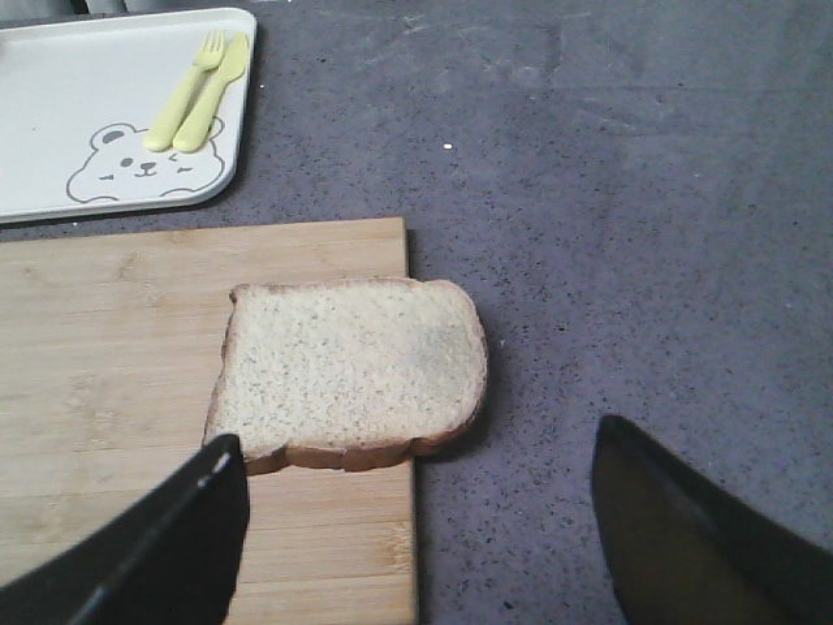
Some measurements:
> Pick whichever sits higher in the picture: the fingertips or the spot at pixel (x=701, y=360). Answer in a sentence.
The spot at pixel (x=701, y=360) is higher in the picture.
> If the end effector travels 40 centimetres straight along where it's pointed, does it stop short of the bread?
Nope
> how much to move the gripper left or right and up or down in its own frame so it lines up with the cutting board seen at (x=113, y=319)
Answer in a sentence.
The gripper should go 17.9 centimetres to the left and 7.3 centimetres down.
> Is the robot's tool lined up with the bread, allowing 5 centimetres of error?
Nope
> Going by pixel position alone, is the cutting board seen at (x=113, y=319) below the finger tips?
Nope.
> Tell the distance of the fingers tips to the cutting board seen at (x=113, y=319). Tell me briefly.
Estimated at 31.5 centimetres.
